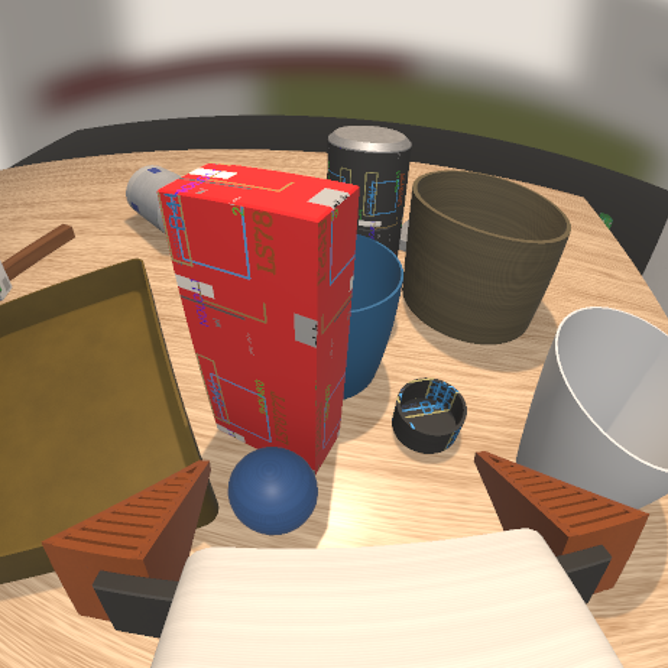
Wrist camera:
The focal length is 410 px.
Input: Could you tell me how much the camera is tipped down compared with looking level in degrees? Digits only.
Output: 42
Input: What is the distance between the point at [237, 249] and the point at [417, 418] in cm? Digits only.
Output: 15.7
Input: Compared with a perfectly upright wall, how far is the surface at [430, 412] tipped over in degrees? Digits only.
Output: 90
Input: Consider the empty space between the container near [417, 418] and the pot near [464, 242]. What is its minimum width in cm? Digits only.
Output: 6.2
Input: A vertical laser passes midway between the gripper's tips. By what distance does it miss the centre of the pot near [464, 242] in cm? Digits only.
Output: 22.9
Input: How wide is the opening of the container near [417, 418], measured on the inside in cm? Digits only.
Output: 3.8
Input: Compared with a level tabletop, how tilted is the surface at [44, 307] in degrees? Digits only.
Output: 90
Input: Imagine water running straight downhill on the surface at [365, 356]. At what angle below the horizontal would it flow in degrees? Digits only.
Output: 85
